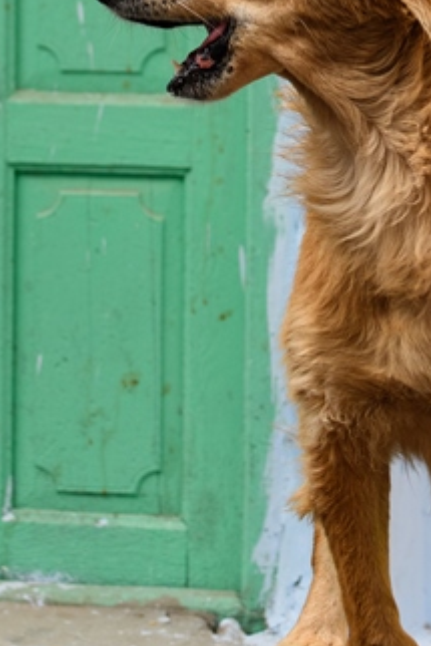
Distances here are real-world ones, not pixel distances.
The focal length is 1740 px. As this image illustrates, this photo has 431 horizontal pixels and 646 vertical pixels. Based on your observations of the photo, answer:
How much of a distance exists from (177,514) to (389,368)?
219 cm

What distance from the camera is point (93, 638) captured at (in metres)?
4.27

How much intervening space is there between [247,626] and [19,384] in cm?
85

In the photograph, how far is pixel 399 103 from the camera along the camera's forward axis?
236cm

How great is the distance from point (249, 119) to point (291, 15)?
1.92 meters

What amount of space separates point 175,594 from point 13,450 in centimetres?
56

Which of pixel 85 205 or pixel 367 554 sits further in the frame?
pixel 85 205

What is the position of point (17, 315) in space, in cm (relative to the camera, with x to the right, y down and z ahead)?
(-51, -2, 452)

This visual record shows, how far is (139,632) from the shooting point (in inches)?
170

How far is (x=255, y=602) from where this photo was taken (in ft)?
14.5

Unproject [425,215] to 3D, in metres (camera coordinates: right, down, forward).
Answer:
(0.28, -0.14, 2.35)

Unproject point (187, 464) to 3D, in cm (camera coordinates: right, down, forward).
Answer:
(-7, 36, 449)

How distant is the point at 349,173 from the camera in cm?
245

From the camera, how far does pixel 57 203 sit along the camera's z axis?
14.6ft

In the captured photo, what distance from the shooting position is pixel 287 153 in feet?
8.56

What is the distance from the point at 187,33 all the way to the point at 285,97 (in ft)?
5.57

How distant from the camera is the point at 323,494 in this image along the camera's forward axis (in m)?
2.56

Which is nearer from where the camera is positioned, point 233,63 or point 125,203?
point 233,63

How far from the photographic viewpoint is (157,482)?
4519mm

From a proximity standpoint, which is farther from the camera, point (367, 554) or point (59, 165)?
point (59, 165)

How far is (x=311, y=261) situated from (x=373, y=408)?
25 cm
